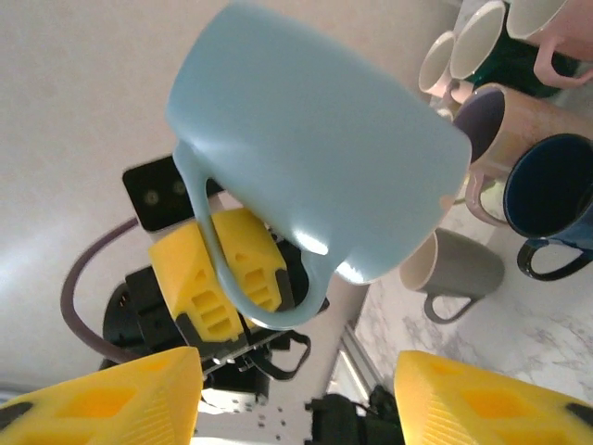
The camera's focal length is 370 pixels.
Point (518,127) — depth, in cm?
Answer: 32.5
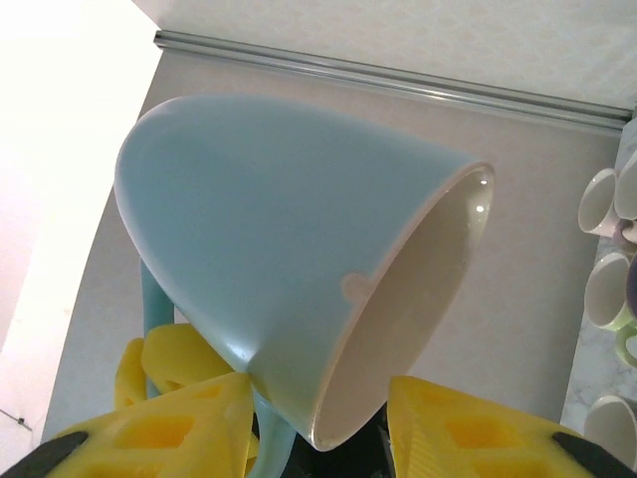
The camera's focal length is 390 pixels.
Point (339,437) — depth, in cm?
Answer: 11.6
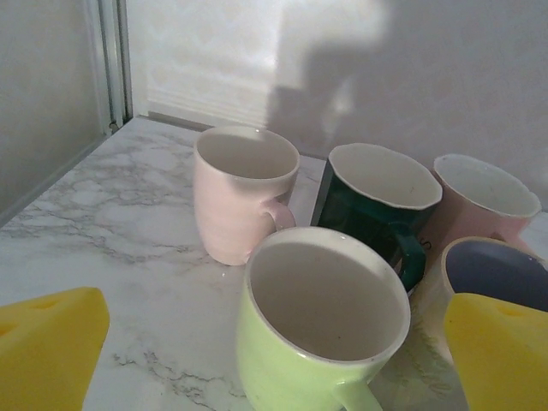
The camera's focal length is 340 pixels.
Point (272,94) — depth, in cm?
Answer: 47.2
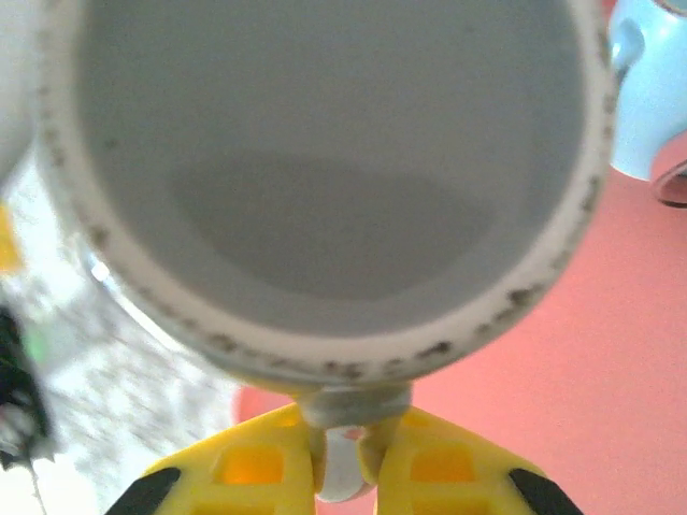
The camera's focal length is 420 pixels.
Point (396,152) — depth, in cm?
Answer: 6.3
